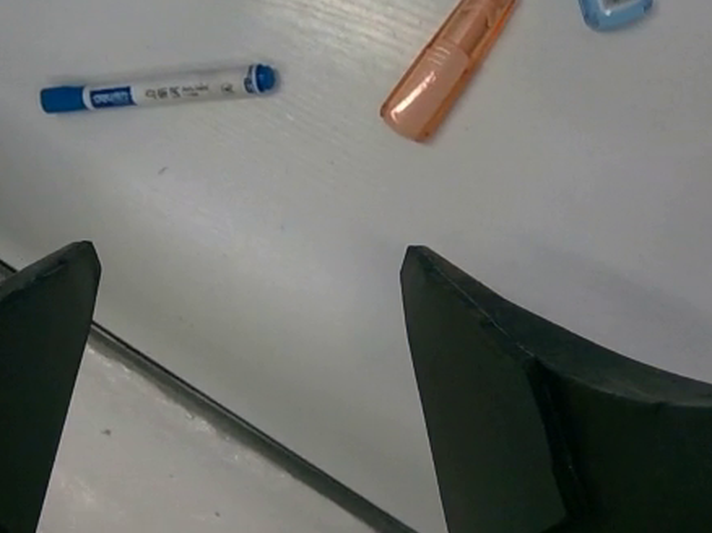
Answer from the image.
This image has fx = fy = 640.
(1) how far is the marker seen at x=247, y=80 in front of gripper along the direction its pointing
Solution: 17.2 cm
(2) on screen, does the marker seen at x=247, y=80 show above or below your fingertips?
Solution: above
